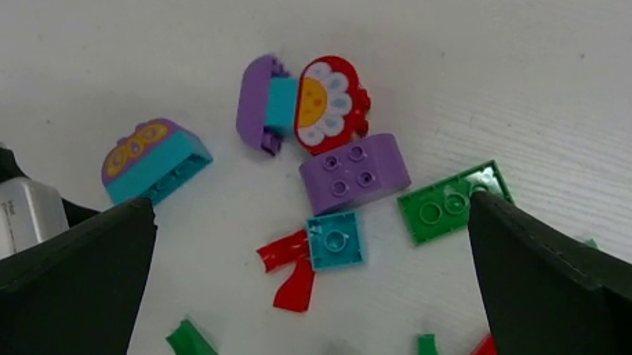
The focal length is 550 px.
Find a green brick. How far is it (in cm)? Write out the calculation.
Pixel: (435, 210)
Endpoints: (405, 223), (504, 183)
Size in pixels = sqrt((504 - 405)^2 + (223 - 183)^2) = 107 px
Physical size ≈ 6.4 cm
Distance = focal length * physical size / size in pixels = 550 * 6.4 / 107 = 32.9 cm
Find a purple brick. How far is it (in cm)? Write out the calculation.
Pixel: (362, 171)
Endpoints: (306, 191), (401, 157)
Size in pixels = sqrt((401 - 306)^2 + (191 - 157)^2) = 101 px
Physical size ≈ 6.0 cm
Distance = focal length * physical size / size in pixels = 550 * 6.0 / 101 = 32.7 cm
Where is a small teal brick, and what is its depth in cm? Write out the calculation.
Pixel: (334, 234)
Endpoints: (331, 214), (340, 267)
Size in pixels = sqrt((340 - 331)^2 + (267 - 214)^2) = 54 px
Physical size ≈ 3.2 cm
Distance = focal length * physical size / size in pixels = 550 * 3.2 / 54 = 32.6 cm
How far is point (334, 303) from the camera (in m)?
0.340
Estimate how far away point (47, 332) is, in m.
0.093
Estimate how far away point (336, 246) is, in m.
0.331
